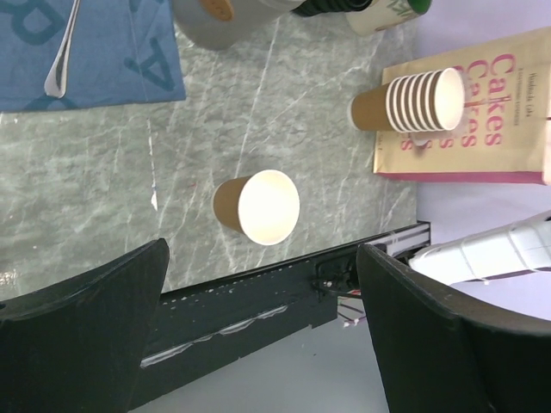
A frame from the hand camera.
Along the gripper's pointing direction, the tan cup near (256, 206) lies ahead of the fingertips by 16.6 cm.
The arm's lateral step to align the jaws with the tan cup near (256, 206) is 1.6 cm to the left.
